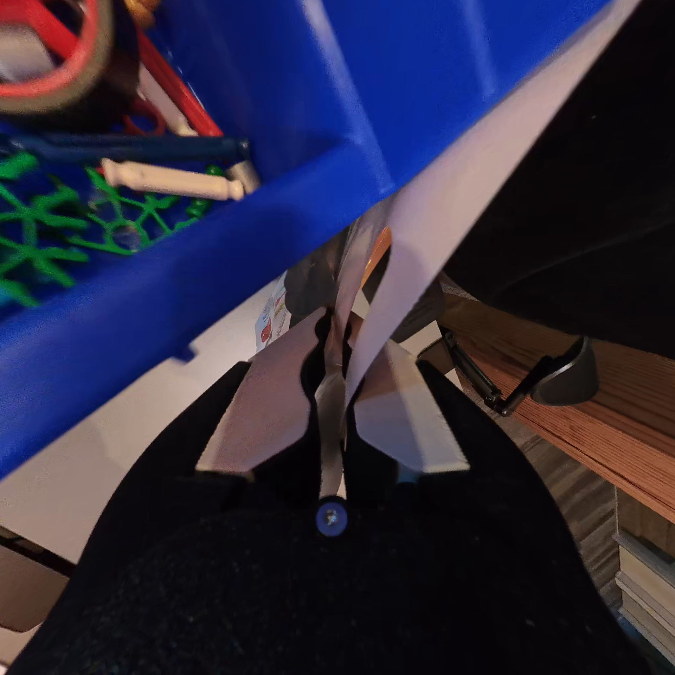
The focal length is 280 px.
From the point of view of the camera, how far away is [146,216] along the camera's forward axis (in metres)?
0.080

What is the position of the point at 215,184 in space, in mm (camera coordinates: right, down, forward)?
(-35, -44, 82)

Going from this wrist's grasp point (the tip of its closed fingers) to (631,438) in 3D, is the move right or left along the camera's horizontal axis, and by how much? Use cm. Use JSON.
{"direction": "right", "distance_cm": 41.2}

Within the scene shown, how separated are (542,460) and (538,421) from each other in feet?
6.792

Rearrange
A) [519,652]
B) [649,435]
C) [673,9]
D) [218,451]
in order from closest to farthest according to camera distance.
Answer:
1. [519,652]
2. [218,451]
3. [673,9]
4. [649,435]

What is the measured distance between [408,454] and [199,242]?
63 mm

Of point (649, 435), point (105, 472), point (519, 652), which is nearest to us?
point (519, 652)

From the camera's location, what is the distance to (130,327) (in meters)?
0.045

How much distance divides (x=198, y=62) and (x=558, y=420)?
0.663 metres

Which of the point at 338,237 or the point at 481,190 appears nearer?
the point at 481,190

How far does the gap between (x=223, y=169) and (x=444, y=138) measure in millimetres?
67

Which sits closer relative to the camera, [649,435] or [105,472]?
[105,472]

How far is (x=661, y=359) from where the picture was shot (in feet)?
1.458

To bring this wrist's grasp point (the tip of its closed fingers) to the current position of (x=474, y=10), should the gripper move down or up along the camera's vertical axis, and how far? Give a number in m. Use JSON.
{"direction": "up", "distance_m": 0.034}

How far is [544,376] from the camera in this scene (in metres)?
0.404

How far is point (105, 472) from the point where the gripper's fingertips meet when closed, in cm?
37.8

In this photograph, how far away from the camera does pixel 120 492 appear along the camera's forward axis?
0.059 m

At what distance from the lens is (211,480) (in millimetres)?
61

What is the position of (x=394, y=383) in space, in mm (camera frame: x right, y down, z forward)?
(18, 14, 87)

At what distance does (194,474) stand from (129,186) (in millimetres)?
72

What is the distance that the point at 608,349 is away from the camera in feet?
1.637

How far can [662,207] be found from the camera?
125mm

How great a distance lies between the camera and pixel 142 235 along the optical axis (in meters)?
0.079

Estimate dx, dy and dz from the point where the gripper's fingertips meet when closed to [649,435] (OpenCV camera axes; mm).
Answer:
(420, 147, 229)

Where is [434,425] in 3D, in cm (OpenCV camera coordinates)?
(2.5, 2.3, 7.3)

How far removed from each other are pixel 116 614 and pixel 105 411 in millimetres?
362

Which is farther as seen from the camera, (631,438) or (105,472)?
(631,438)
